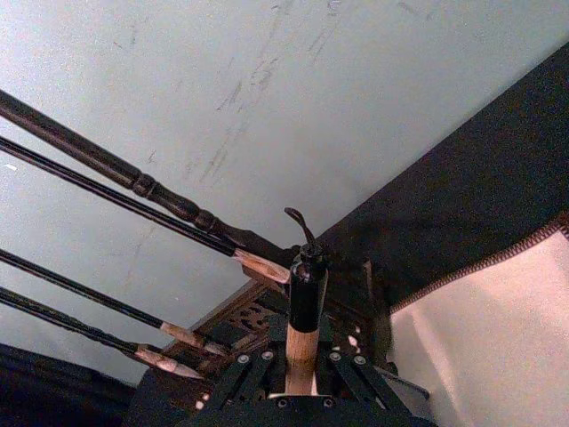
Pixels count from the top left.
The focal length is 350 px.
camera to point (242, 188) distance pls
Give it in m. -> That's 0.409 meters.
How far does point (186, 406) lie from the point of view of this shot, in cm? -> Around 39.1 centimeters.
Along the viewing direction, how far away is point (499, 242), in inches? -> 8.7 inches.
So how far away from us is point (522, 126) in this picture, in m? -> Roughly 0.250 meters.
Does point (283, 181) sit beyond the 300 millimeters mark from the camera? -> Yep.
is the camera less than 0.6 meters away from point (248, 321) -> Yep.
